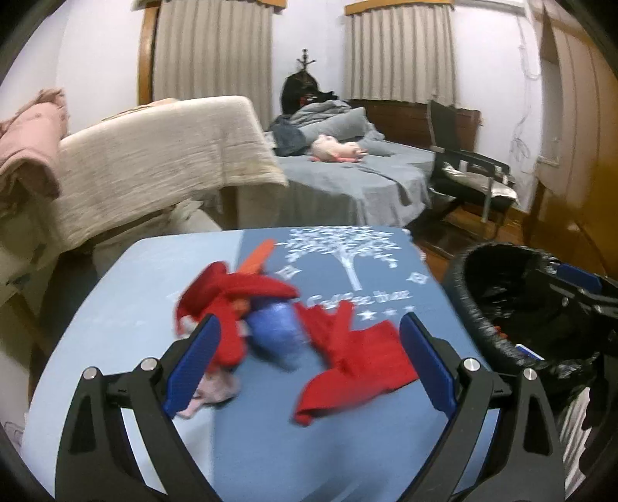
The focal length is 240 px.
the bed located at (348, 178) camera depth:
93.9 cm
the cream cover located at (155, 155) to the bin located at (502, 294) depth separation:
7.8 cm
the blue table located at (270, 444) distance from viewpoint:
14.2 cm
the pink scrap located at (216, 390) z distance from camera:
15.7 cm
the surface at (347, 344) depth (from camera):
21.4 cm
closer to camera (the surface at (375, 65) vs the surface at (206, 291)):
the surface at (206, 291)
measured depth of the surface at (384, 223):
105.0 cm
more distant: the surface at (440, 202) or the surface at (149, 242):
the surface at (440, 202)
